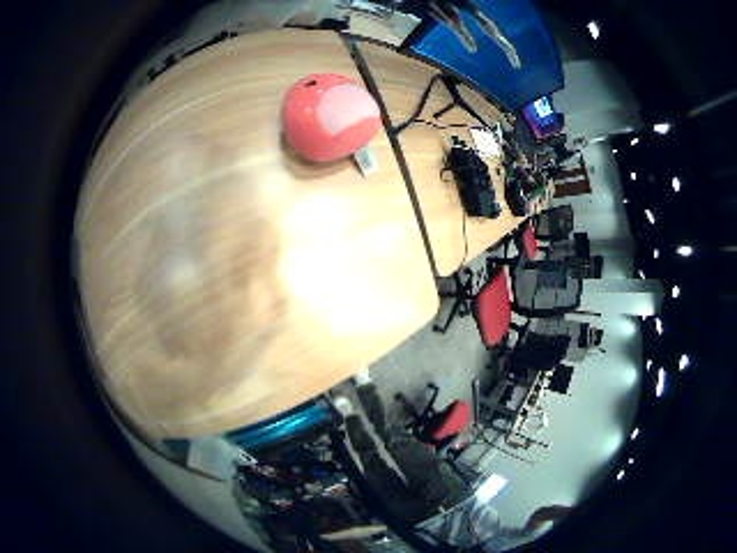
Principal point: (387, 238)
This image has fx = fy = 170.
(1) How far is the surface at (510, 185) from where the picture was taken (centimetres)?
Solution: 60 centimetres
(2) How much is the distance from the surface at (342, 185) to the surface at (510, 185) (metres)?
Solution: 0.73 metres
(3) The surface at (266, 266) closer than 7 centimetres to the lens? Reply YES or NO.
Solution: NO
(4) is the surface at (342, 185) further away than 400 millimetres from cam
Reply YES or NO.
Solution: NO
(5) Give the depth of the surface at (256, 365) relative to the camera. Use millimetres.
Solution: 157 millimetres
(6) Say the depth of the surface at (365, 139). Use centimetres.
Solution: 18 centimetres
